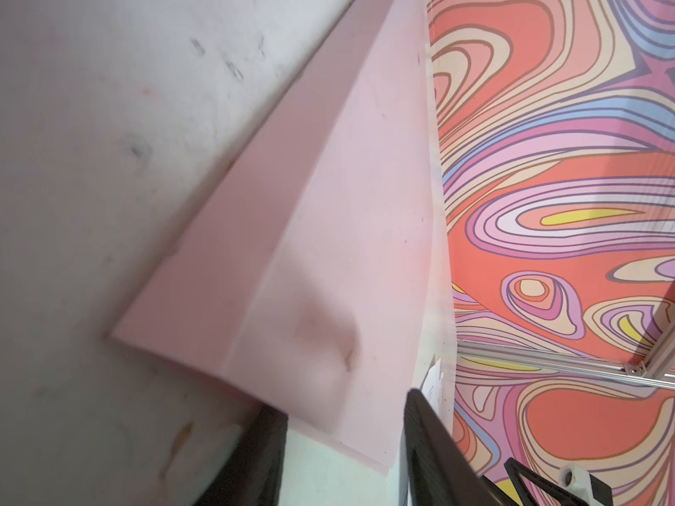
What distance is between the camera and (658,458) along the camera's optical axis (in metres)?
0.611

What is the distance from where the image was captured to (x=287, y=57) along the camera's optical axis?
0.325 ft

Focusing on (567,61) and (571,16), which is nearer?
(571,16)

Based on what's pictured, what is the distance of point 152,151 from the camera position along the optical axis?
61mm

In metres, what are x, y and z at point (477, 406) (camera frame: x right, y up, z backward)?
(0.392, -0.400, -0.789)

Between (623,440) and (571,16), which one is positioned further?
(623,440)

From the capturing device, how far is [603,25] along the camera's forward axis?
0.348m

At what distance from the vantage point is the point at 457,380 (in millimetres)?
852

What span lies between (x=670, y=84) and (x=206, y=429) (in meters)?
0.616

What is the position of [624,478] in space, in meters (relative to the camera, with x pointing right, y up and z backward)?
(0.621, -0.457, -0.606)

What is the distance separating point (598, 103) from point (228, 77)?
547 millimetres

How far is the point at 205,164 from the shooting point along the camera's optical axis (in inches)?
2.84

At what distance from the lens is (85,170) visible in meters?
0.051

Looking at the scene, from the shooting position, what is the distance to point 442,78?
1.429 feet

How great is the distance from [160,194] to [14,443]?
1.75 inches

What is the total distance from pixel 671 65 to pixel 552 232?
0.910ft

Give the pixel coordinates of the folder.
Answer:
(328, 219)
